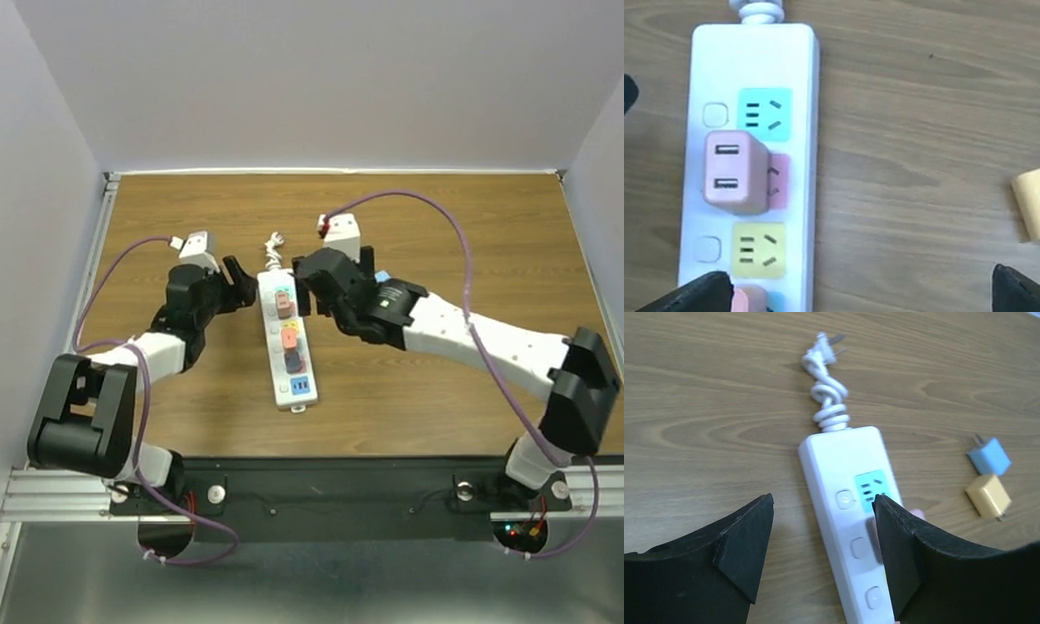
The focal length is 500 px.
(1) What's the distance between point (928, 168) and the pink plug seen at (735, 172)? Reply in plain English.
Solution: Close to 5.1 inches.
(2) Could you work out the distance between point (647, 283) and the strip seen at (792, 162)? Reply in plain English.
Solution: About 5.0 inches apart.
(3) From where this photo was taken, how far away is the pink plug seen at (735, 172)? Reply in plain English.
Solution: About 10.7 inches from the camera.
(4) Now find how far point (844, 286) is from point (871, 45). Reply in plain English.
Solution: Best guess: 6.5 inches.
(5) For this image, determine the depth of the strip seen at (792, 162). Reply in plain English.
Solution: Estimated at 12.3 inches.
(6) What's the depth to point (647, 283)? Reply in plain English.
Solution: Approximately 13.2 inches.
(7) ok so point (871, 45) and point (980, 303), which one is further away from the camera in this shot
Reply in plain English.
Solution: Farther: point (871, 45)
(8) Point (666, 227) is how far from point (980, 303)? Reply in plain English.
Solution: That's roughly 8.4 inches.
